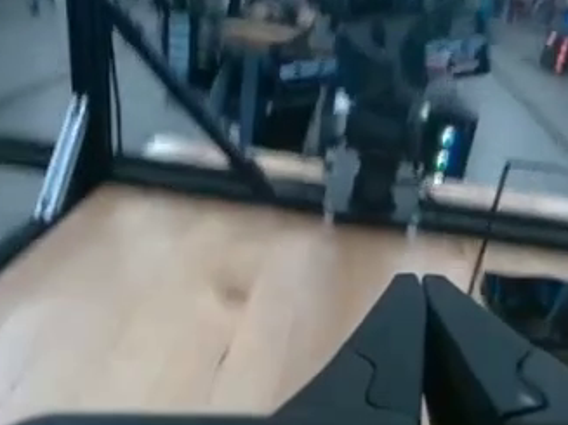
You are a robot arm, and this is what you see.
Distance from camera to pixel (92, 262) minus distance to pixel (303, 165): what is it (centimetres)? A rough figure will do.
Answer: -24
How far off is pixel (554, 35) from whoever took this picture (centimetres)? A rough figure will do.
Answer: 385
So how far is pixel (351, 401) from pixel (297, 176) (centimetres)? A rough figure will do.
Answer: 73
